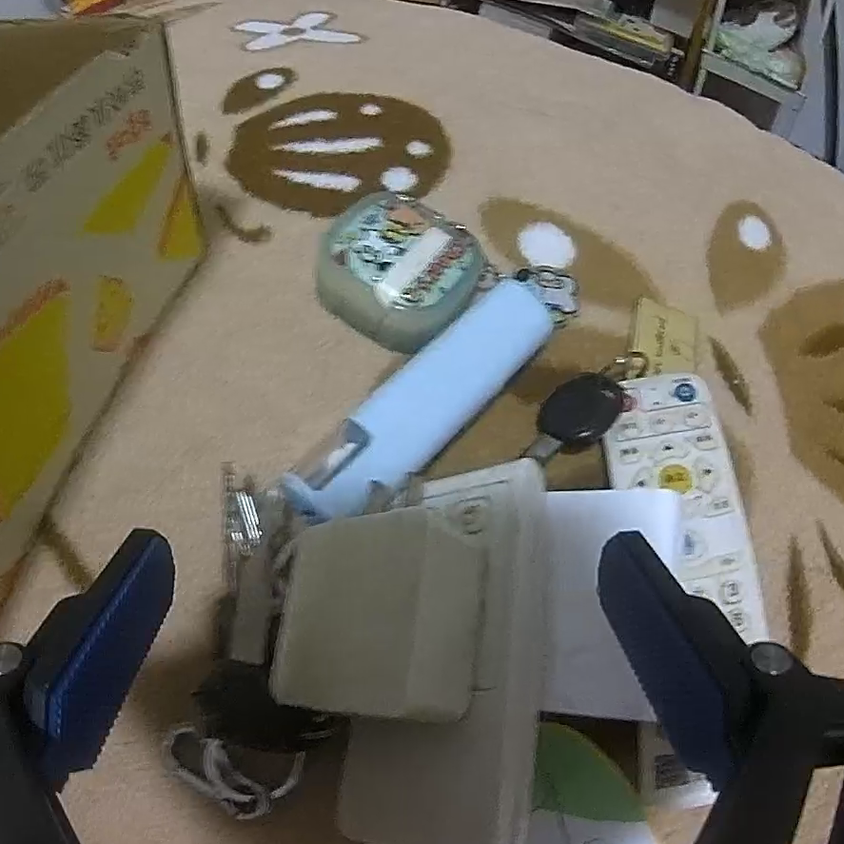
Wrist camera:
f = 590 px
hey, quick one: if someone slid the white paper at x=578, y=618 over to the round green case at x=402, y=269, would it be getting closer to the camera or farther from it? Answer in JSON.
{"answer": "farther"}
Which way, left or right, should the black key fob be dragged across the image to reach the round green case at x=402, y=269? Answer in JSON.
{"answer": "left"}
If you use the light blue tube as a reference, is the white paper at x=578, y=618 on the left or the right in the photo? Answer in JSON.
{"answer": "right"}
would the longer beige case at x=455, y=753 travel farther from the camera or closer to it on its way to the round green case at x=402, y=269? Answer in JSON.
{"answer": "farther"}
